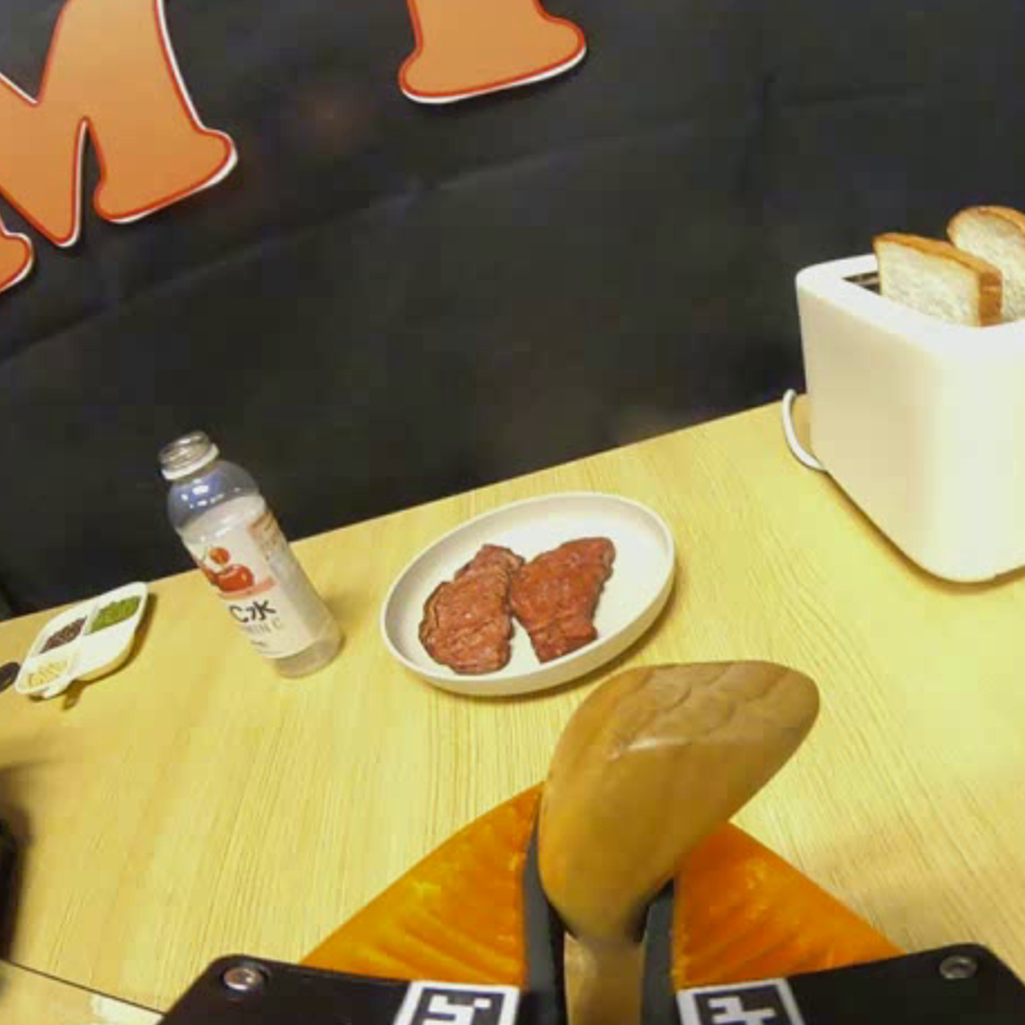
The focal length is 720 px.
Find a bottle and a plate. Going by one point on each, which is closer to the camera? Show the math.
Bottle: pixel (220, 518), depth ≈ 40.8 cm
Plate: pixel (558, 518), depth ≈ 52.2 cm
Depths: 40.8 < 52.2
Closer: bottle
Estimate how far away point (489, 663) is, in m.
0.404
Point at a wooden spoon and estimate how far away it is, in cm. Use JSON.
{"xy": [679, 741], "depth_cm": 8.5}
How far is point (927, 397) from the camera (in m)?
0.310
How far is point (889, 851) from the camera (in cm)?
23.0
